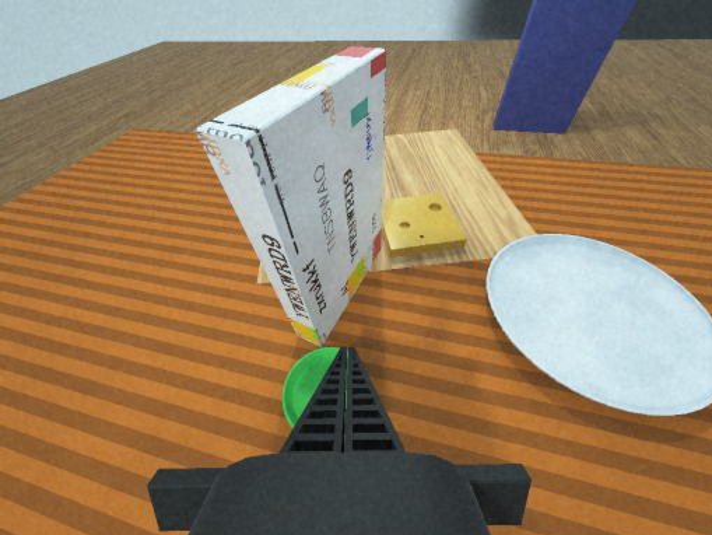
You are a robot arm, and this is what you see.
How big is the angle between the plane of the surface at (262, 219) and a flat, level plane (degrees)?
90
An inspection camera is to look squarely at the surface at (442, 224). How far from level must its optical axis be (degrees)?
90
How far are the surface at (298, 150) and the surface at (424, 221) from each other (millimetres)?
208
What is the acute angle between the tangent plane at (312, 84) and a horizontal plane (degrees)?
1
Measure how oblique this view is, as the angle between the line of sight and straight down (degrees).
40
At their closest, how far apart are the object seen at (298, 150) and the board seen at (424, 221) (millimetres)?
8
